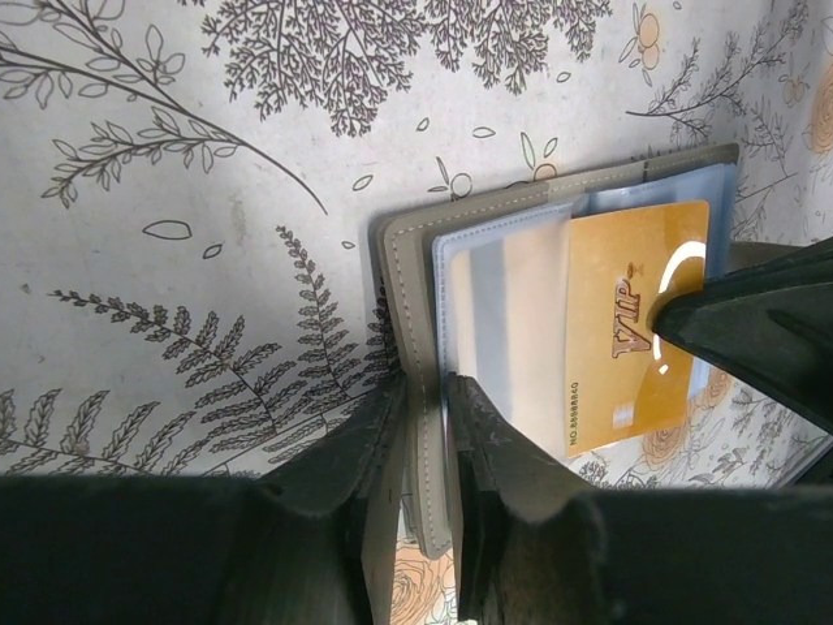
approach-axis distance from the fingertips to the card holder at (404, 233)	21 mm
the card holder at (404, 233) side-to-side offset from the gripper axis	Left by 6 mm
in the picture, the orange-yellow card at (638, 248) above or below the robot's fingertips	Above
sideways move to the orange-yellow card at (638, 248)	Right by 66 mm
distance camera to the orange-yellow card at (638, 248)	178 mm
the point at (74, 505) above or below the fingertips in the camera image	Below
